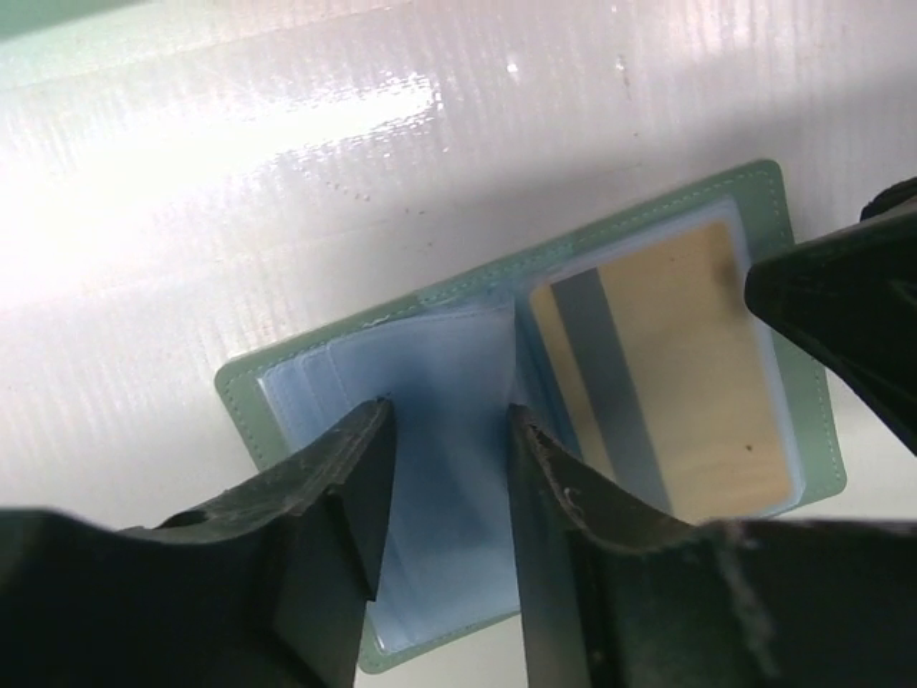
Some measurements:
Is the strip of image to the left of the gold credit card located at column 648, row 333 narrower than the strip to its right?
[A] yes
[B] no
Answer: B
If the gripper is at the image centre, which way, left or right, must it move in the image to get away from the card holder located at column 616, row 328?
[A] left
[B] right
Answer: A
